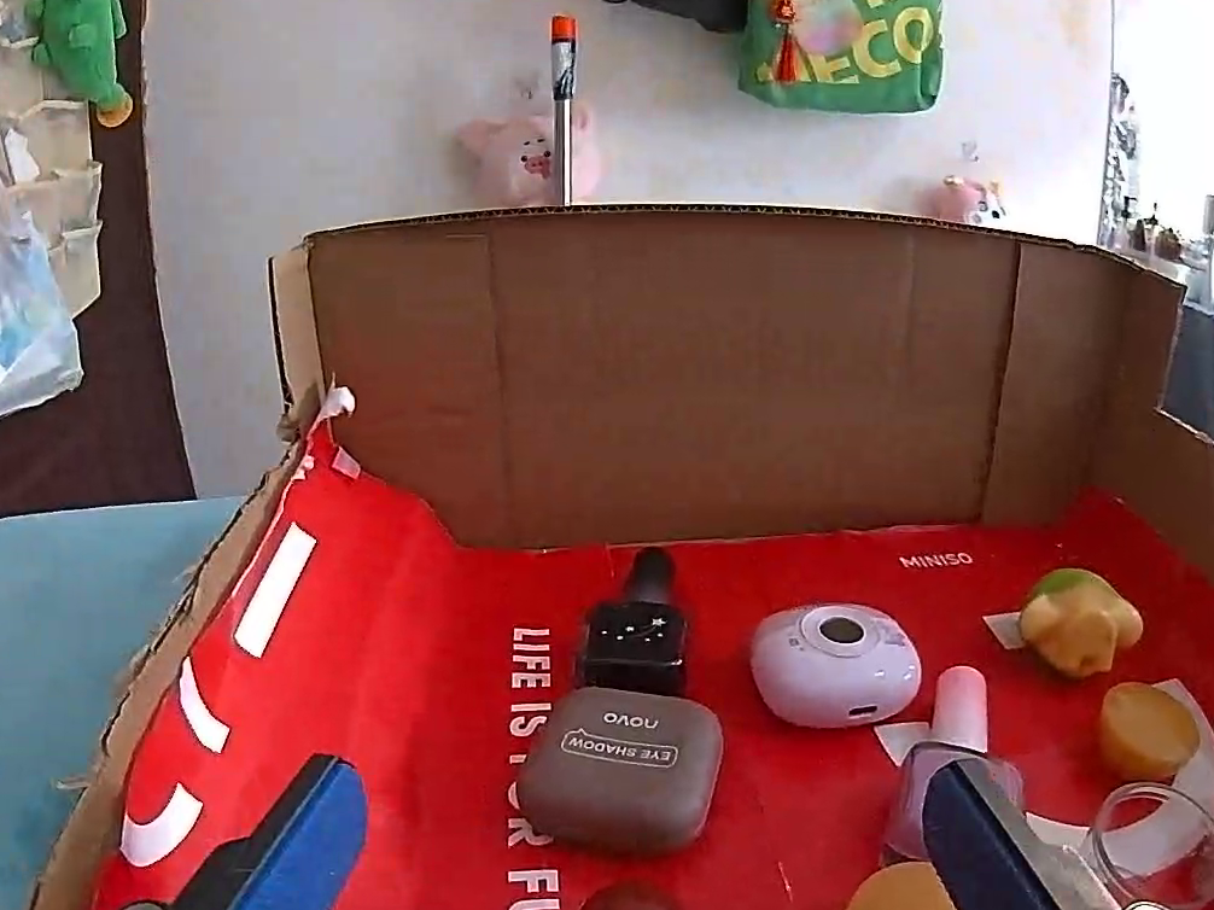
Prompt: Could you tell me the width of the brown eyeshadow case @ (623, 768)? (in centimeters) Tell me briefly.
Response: Measured across, the brown eyeshadow case @ (623, 768) comes to 5 centimeters.

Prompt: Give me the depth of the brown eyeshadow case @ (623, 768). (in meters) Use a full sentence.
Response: The distance from the camera to the brown eyeshadow case @ (623, 768) is 0.18 meters.

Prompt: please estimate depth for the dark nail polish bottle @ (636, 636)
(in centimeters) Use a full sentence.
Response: Looking through the camera, the dark nail polish bottle @ (636, 636) is about 23 centimeters away.

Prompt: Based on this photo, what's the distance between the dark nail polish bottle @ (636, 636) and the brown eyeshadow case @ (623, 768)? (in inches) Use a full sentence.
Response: The Euclidean distance from the dark nail polish bottle @ (636, 636) to the brown eyeshadow case @ (623, 768) measures 2 inches.

